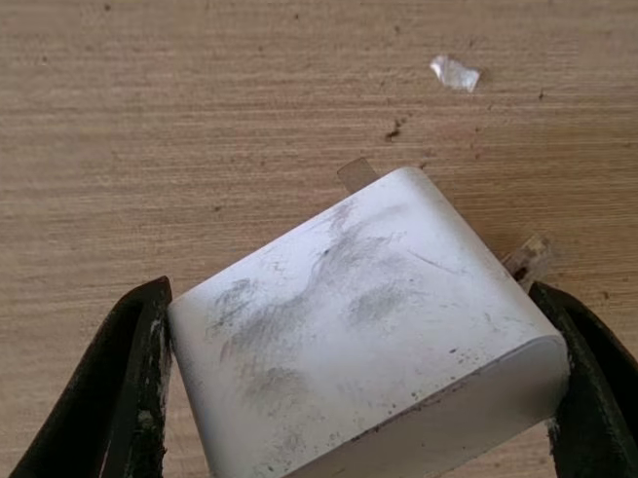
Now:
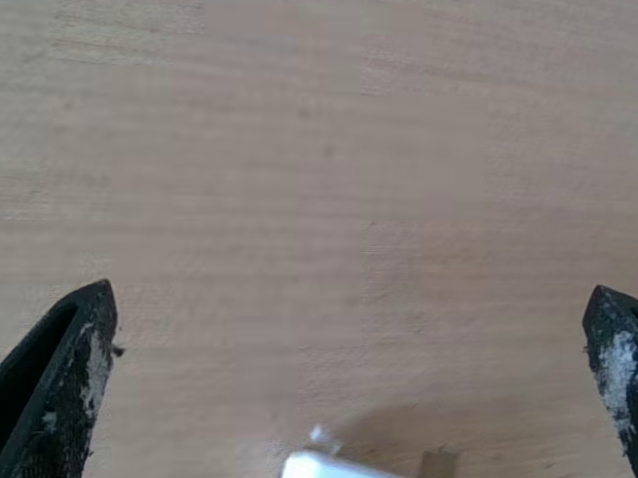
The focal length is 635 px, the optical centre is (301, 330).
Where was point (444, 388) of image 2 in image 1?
[604, 38]
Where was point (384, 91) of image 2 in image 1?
out of view
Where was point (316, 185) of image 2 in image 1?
out of view
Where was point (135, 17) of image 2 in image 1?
out of view
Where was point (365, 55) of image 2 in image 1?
out of view
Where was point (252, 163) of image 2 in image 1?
out of view
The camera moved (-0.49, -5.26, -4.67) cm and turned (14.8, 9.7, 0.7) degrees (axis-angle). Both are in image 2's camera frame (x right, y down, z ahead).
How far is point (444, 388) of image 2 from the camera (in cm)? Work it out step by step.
Match in image 1: (604, 38)
Lens distortion: small
With the camera's turn undone = (604, 38) rotated by (-14.8, -9.7, -0.7) degrees = (461, 228)
Parallax in y = 228 − 388 = -160 px
Pixels from centre = 228 − 330 = -102 px
Depth = (focal length × move down − pixels from centre × move ahead) ÷ parallax = (635 × (-5.26) − (-102) × (-4.67)) ÷ (-160) = (-3340.1 − 476.34) ÷ (-160) = -3816.44 ÷ (-160) = 23.9 cm
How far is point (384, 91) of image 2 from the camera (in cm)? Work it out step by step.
Match in image 1: out of view, so can't triangulate
Estimated depth ≈ 24.0 cm
